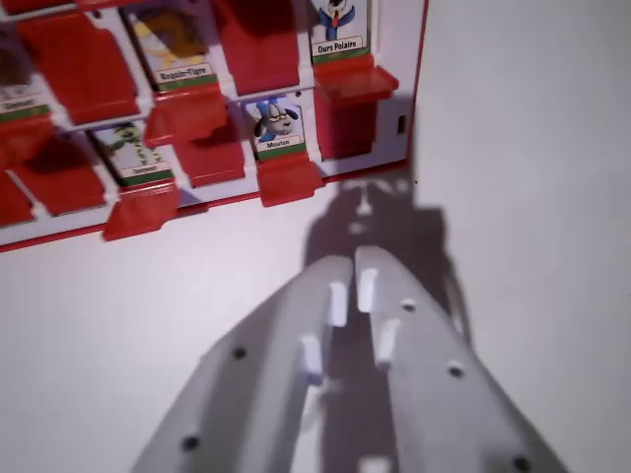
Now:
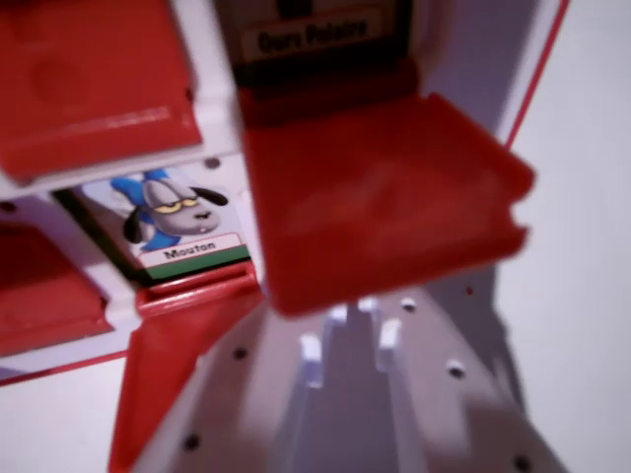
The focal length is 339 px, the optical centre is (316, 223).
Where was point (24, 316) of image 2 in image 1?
[212, 163]
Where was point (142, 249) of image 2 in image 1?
[259, 141]
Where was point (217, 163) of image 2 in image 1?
[300, 93]
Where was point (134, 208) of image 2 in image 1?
[261, 117]
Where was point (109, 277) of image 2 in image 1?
[248, 149]
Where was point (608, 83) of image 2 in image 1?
[495, 71]
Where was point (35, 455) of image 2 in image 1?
[189, 257]
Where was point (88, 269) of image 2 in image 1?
[242, 142]
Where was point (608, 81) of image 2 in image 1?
[495, 70]
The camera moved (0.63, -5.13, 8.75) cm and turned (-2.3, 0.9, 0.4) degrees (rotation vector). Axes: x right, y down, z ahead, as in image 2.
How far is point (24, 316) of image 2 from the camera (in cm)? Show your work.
Same point in image 1: (212, 163)
Lens distortion: small
Without the rotation = (212, 163) rotated by (2.3, -0.9, -0.4) degrees = (205, 149)
Shift in x = 205 - 24 = 181 px
Pixels from centre = 205 - 316 = -111 px
Depth = (focal length · move right - pixels from centre · move ahead) / shift = (339 · 0.63 - (-111) · 8.75) / 181 = (213.57 - (-971.25)) / 181 = 1184.82 / 181 = 6.5 cm
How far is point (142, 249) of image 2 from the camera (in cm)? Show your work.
Same point in image 1: (259, 141)
Lens distortion: small
Without the rotation = (259, 141) rotated by (2.3, -0.9, -0.4) degrees = (252, 127)
Shift in y = 127 - 249 = -122 px
Pixels from centre = 127 - 223 = -96 px
Depth = (focal length · move down - pixels from centre · move ahead) / shift = (339 · (-5.13) - (-96) · 8.75) / (-122) = (-1739.07 - (-840)) / (-122) = -899.07 / (-122) = 7.4 cm
